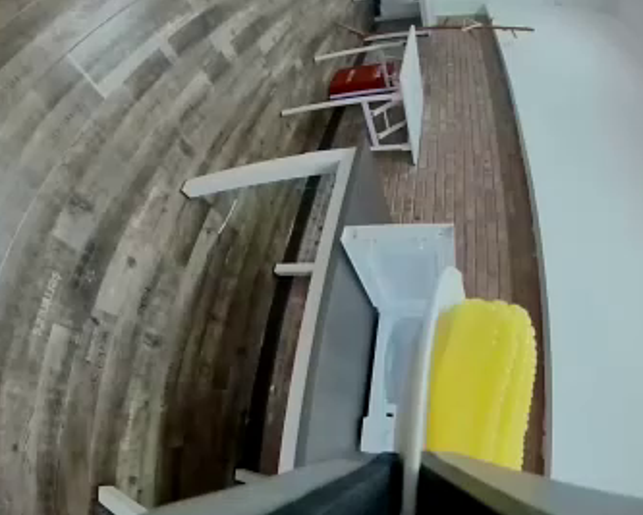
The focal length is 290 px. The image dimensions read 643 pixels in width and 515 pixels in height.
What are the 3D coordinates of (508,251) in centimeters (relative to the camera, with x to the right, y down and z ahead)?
(94.5, -6.3, 129.8)

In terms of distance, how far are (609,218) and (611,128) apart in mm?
855

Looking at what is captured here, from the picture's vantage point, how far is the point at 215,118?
1.345 metres

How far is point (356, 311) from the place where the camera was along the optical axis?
2.503 feet

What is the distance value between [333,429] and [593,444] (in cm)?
100.8

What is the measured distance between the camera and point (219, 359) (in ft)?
4.237

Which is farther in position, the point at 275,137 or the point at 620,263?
the point at 275,137

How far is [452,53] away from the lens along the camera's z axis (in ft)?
8.331

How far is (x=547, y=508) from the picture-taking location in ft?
0.123

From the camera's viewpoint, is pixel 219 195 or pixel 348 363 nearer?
pixel 348 363

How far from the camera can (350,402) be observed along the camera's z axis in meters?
0.700

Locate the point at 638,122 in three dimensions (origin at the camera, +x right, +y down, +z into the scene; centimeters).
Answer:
(204.7, -110.8, 122.8)

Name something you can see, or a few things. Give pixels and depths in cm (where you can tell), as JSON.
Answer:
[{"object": "corn", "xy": [481, 382], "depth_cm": 10.7}, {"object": "plate", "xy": [419, 379]}]

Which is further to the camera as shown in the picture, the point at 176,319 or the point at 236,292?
the point at 236,292

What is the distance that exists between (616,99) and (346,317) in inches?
101.79

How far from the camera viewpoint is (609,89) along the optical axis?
147.0 cm

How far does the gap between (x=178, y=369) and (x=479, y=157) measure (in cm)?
200.6

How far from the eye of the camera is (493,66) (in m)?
2.218
